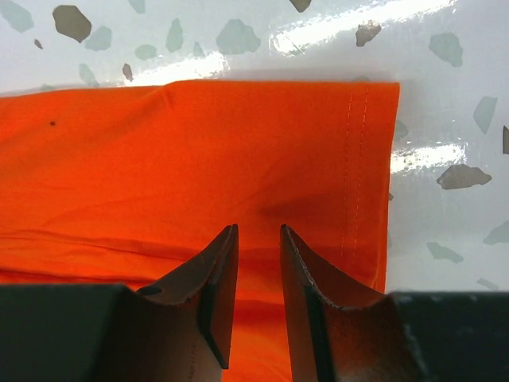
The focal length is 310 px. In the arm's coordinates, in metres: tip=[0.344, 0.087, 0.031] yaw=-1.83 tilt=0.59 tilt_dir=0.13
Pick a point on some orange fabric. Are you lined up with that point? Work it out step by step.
Orange fabric: pixel (121, 179)
Going straight down, the gripper lands at: (266, 219)
Error right in the image ~ -0.082 m
Error up in the image ~ 0.018 m
Image right, in the arm's axes = (cos(yaw), sin(yaw)) = (cos(-1.83), sin(-1.83)) = (-0.256, -0.967)
Image up, in the arm's axes = (-sin(yaw), cos(yaw)) = (0.967, -0.256)
Move = error right * image right + error up * image up = -0.082 * (-0.256, -0.967) + 0.018 * (0.967, -0.256) = (0.038, 0.075) m
Goal = tip + move = (0.344, 0.087) + (0.038, 0.075) = (0.382, 0.162) m
Length of the move = sqrt(0.038**2 + 0.075**2) = 0.084 m
Lined up (within 0.02 m)? 0.084 >= 0.02, so no
